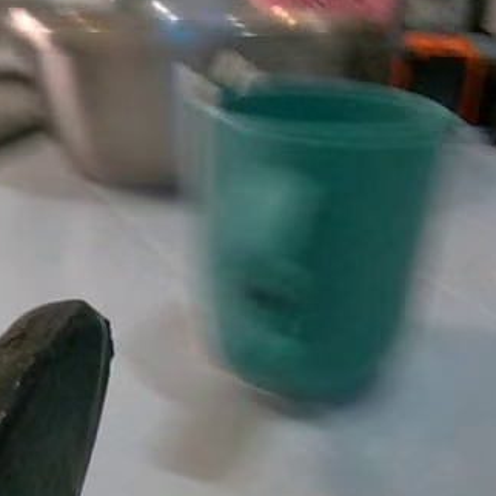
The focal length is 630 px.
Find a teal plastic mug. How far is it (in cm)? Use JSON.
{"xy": [310, 236], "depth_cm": 16.8}
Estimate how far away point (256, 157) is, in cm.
16.8
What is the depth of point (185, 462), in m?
0.189
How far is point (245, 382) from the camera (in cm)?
22.6
